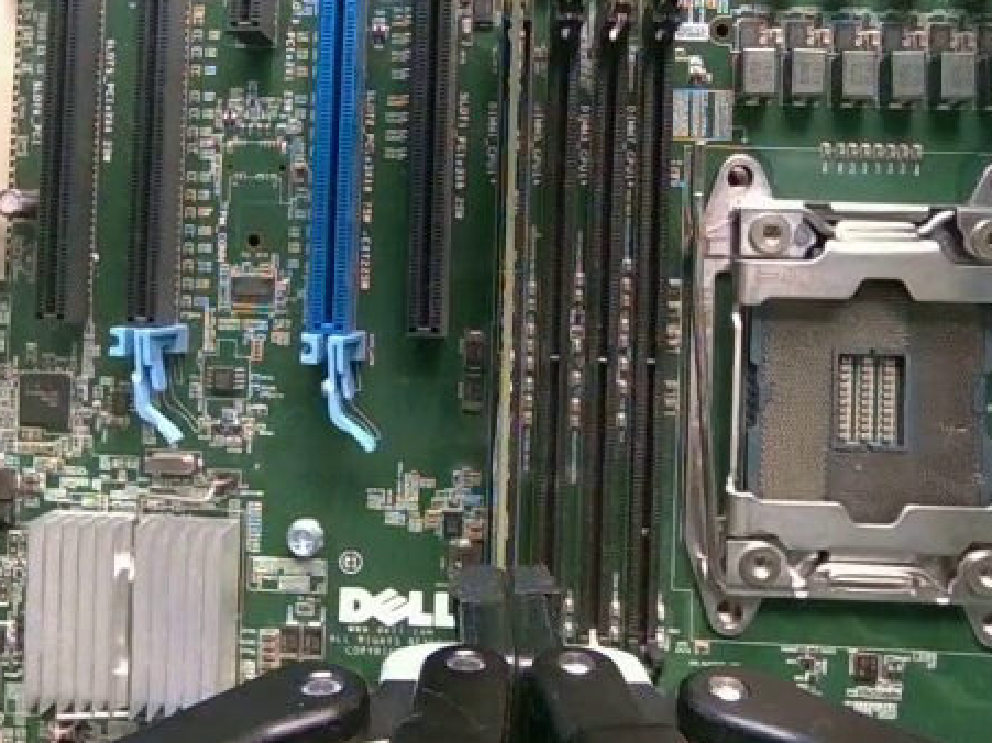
How far away does the silver heatsink @ (133, 594) sit from the point where this was shot?
a) 7 inches b) 3 inches

a) 7 inches

How far should the jaws open to grab the silver heatsink @ (133, 594)?
a) 1 inch b) 2 inches

b) 2 inches

